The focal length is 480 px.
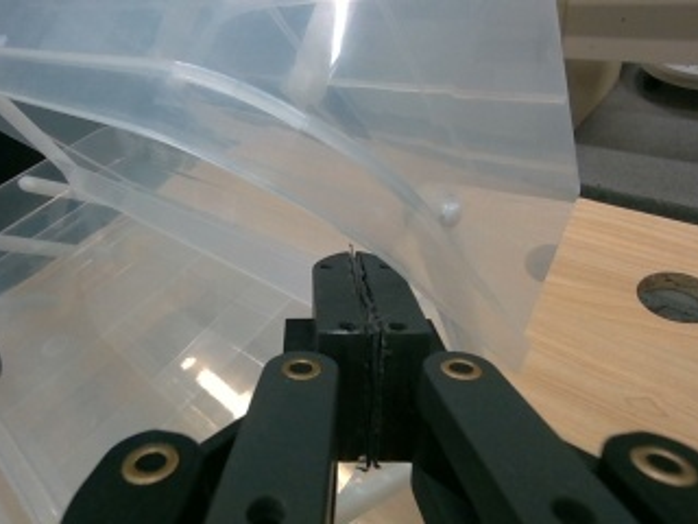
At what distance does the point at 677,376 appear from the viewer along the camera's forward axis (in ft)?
1.01

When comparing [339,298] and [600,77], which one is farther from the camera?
[600,77]

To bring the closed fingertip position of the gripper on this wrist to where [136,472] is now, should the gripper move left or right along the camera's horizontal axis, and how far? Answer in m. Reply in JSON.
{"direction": "left", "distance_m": 0.024}

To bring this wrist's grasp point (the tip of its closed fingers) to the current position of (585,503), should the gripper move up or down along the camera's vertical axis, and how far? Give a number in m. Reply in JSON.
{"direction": "down", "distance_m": 0.018}

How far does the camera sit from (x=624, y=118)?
1591 millimetres

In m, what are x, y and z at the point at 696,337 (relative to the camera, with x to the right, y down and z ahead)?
(0.227, 0.049, 0.326)

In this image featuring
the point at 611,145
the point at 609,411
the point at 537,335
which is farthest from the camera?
the point at 611,145

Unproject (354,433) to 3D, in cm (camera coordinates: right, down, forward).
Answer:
(0.1, 3.0, 8.2)

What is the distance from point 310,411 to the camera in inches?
2.39

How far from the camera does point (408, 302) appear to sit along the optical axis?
0.09m

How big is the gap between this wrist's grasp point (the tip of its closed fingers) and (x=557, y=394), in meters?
0.25

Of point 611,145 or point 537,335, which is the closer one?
point 537,335

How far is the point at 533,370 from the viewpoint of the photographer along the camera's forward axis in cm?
32.8

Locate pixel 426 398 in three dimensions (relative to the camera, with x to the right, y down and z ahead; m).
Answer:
(0.011, 0.020, 0.070)

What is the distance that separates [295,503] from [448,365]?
3.5 cm

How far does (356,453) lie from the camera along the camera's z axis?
0.271 ft

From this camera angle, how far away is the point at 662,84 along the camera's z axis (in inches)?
66.94

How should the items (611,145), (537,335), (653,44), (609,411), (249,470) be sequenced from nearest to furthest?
1. (249,470)
2. (609,411)
3. (537,335)
4. (653,44)
5. (611,145)

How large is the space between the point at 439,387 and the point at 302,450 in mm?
23

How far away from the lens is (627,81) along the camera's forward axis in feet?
5.79

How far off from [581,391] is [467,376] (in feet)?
0.92

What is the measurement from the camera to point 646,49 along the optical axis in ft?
3.84

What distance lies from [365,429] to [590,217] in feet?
1.34

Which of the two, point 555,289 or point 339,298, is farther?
point 555,289

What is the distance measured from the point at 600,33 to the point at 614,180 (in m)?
0.40

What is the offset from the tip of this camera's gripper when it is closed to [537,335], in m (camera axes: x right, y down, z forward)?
(0.134, 0.046, 0.236)
